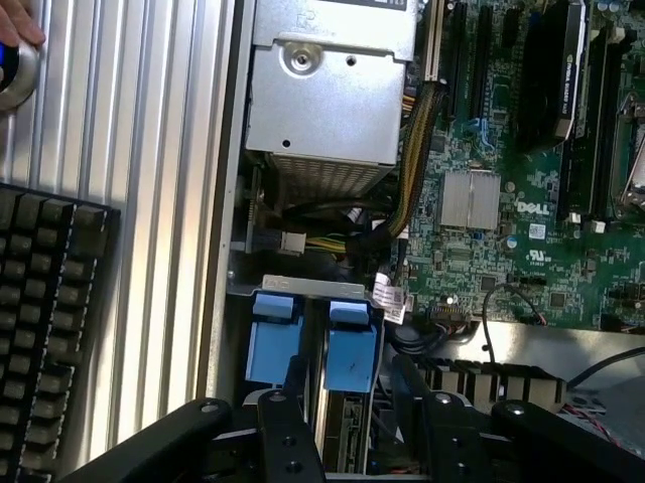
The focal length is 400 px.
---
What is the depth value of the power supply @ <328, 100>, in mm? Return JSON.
{"value_mm": 162}
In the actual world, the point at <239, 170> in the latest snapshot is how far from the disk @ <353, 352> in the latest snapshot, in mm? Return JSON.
{"value_mm": 92}
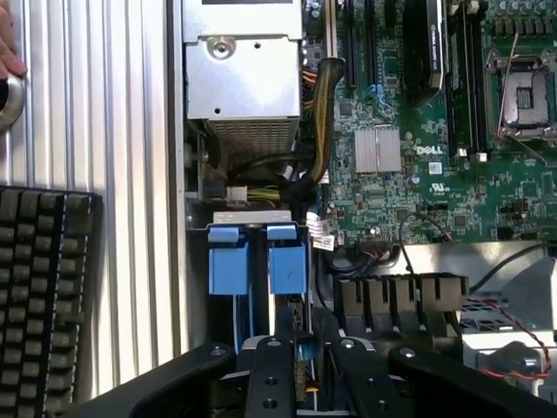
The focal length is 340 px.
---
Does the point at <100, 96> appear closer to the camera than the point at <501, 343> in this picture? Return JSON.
{"value": false}
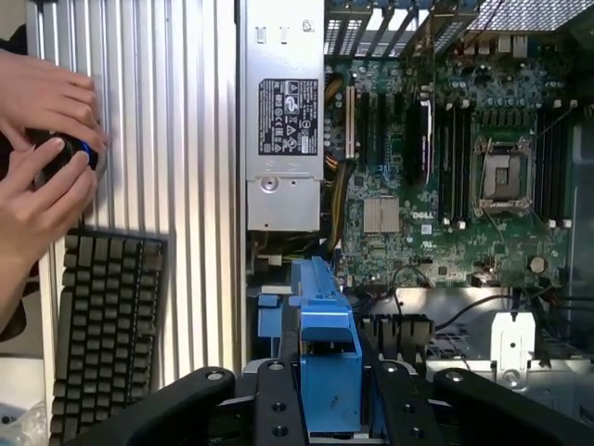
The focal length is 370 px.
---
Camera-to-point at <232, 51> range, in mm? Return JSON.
{"value_mm": 467}
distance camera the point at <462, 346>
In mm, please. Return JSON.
{"value_mm": 433}
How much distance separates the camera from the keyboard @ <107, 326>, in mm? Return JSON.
{"value_mm": 454}
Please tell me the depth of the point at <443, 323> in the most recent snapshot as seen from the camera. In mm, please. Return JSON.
{"value_mm": 451}
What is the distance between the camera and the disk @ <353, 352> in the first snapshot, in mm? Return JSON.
{"value_mm": 173}
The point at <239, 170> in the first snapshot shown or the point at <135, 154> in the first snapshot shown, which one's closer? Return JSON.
{"value": "point at <239, 170> in the first snapshot shown"}
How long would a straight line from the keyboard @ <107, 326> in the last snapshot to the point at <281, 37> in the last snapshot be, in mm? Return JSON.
{"value_mm": 391}
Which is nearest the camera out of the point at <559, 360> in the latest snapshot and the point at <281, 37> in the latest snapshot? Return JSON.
{"value": "point at <281, 37> in the latest snapshot"}
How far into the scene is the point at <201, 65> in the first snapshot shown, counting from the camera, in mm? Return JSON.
{"value_mm": 329}
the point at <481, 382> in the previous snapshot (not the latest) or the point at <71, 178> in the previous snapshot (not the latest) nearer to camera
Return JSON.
{"value": "point at <481, 382> in the previous snapshot (not the latest)"}
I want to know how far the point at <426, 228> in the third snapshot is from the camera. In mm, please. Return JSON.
{"value_mm": 466}
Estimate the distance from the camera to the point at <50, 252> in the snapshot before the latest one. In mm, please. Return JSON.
{"value_mm": 314}
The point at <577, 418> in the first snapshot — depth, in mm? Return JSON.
{"value_mm": 285}
